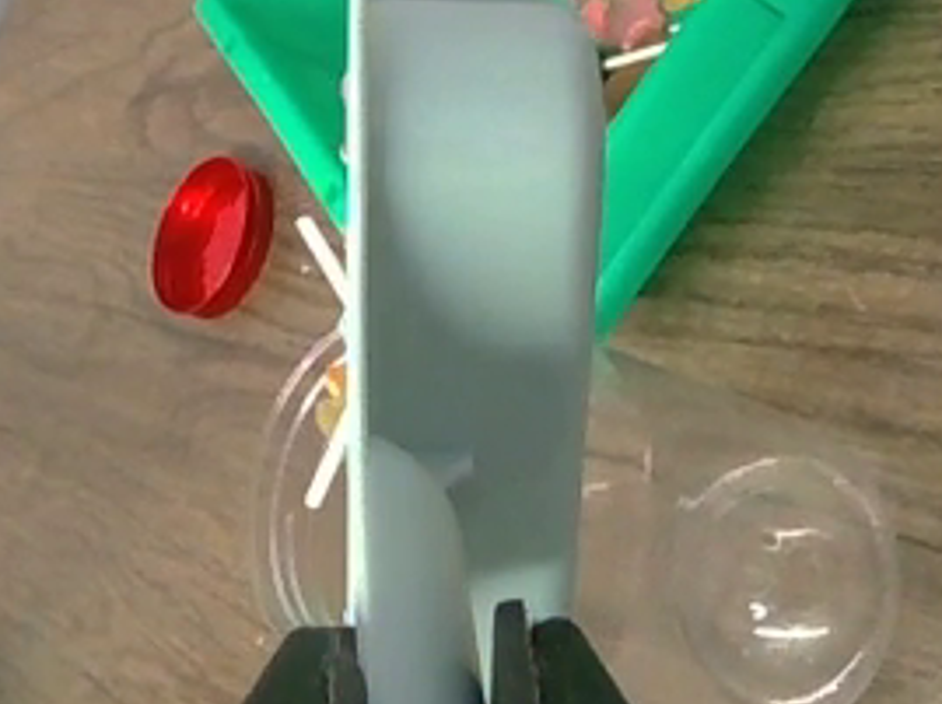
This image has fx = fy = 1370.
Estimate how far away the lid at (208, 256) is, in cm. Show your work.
True size ≈ 6.2 cm
Opposite edges: (194, 313), (233, 160)
Size in the image = √((233 - 194)² + (313 - 160)²) = 158 px
Depth = focal length · true size / size in the image = 1370 · 6.2 / 158 = 53.8 cm
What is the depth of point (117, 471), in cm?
55.2
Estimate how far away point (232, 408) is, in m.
0.503
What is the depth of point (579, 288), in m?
0.125
